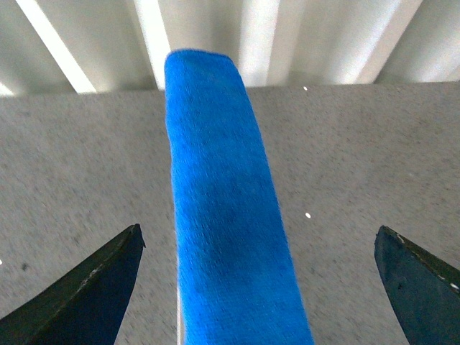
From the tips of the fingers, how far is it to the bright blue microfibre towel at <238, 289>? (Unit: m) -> approx 0.093 m
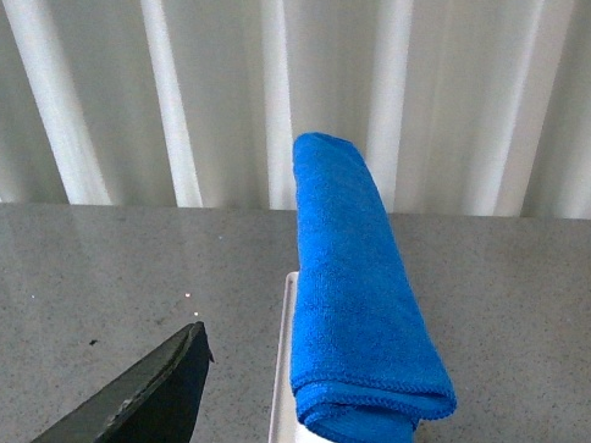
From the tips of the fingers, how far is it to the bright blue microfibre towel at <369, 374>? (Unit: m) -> approx 0.184 m
